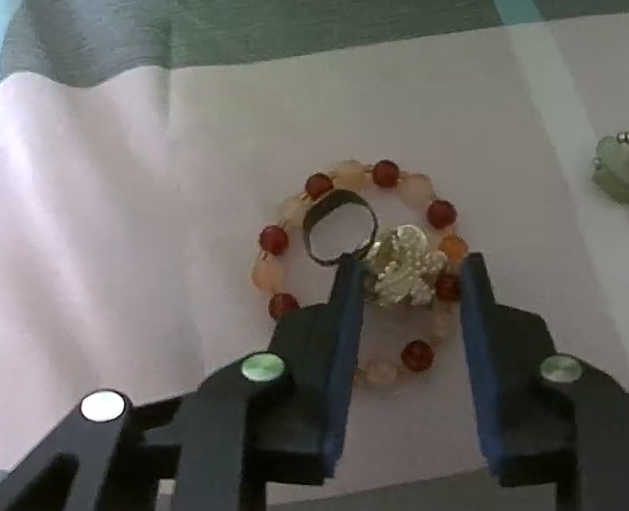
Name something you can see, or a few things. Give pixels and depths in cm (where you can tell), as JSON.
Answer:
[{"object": "red-and-peach bead bracelet", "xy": [441, 215]}, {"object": "silver charm", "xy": [404, 266], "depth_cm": 13.1}]

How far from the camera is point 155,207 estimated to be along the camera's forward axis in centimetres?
15.1

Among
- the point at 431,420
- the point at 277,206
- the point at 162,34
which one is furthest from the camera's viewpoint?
the point at 162,34

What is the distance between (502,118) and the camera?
0.488 ft

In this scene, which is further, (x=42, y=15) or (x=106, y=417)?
(x=42, y=15)

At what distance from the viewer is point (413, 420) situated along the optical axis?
128 mm

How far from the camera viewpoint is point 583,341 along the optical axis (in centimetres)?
12.8

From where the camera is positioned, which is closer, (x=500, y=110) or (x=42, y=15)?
(x=500, y=110)

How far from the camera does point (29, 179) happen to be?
0.158 metres

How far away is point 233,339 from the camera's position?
13.9 centimetres

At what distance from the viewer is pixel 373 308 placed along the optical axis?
0.450 ft

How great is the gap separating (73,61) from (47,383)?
11.0 centimetres

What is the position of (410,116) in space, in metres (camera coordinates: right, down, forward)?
(0.028, -0.041, 0.152)

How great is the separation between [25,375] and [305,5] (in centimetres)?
15.2

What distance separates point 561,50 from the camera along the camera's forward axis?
15.4 centimetres

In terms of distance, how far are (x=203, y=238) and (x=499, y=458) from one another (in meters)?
0.102

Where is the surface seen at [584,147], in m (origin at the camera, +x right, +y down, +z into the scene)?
(0.081, -0.030, 0.143)

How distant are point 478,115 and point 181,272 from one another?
0.324 feet
